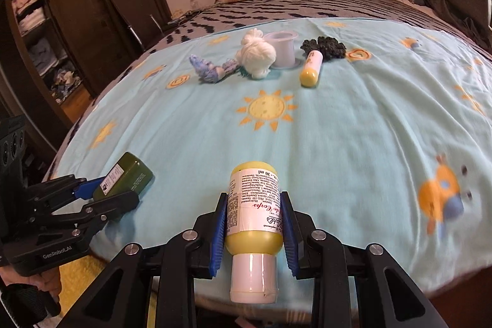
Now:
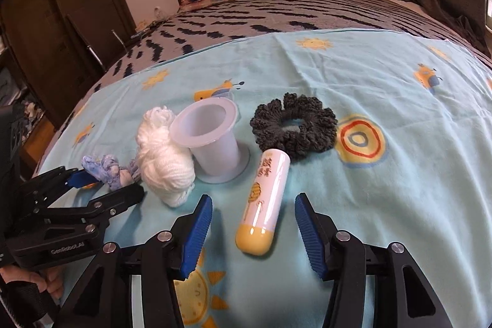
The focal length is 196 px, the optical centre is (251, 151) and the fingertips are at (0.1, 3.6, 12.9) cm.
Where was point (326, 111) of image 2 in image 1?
[340, 43]
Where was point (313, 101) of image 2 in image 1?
[333, 40]
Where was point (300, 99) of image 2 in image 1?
[326, 38]
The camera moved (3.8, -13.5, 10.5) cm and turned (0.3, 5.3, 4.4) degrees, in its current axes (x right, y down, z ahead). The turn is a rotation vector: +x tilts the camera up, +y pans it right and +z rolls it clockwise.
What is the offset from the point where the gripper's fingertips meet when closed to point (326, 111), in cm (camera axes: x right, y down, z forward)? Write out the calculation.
Match in image 1: (340, 43)
Lens distortion: too large to triangulate
Estimated depth ≈ 14.2 cm
Right of the camera ≈ 5.8 cm
Down from the camera ≈ -3.1 cm
From the fingertips = (right, down, depth) - fingertips = (5.8, -3.1, 14.2) - (0.1, 3.6, 12.9) = (5.7, -6.7, 1.3) cm
If I closed now, would that point be between the fingertips? no
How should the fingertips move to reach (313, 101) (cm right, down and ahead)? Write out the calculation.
Match in image 1: (333, 40)
Lens distortion: too large to triangulate
Estimated depth ≈ 14.6 cm
Right of the camera ≈ 4.9 cm
Down from the camera ≈ -3.9 cm
From the fingertips = (right, down, depth) - fingertips = (4.9, -3.9, 14.6) - (0.1, 3.6, 12.9) = (4.8, -7.5, 1.7) cm
If I closed now, would that point be between the fingertips? no
